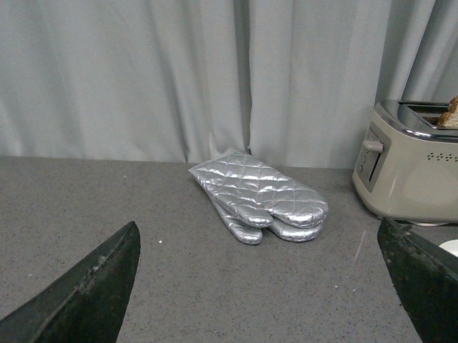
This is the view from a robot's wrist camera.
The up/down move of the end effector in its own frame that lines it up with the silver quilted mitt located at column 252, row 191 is 23 cm down.
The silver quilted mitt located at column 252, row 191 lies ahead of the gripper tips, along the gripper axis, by 38 cm.
